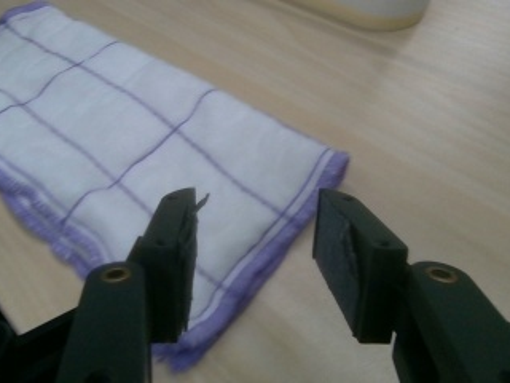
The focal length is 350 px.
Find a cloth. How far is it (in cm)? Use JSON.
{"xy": [91, 130], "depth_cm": 21.9}
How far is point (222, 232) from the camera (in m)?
0.173
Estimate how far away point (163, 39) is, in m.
0.265
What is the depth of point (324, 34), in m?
0.251
